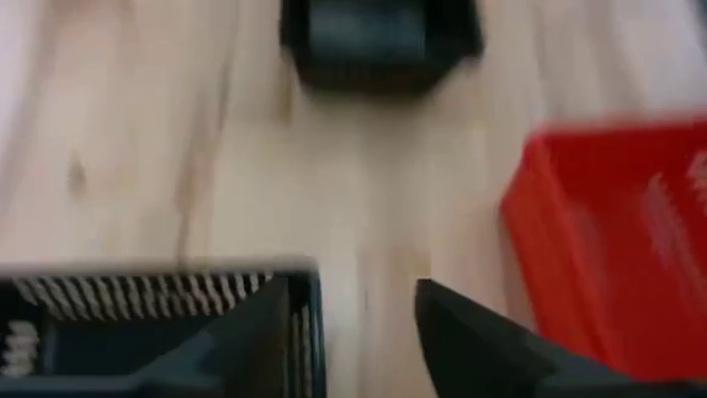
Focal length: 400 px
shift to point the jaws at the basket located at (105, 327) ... 12.6 cm left / 7.1 cm down
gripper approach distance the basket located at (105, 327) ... 8.8 cm
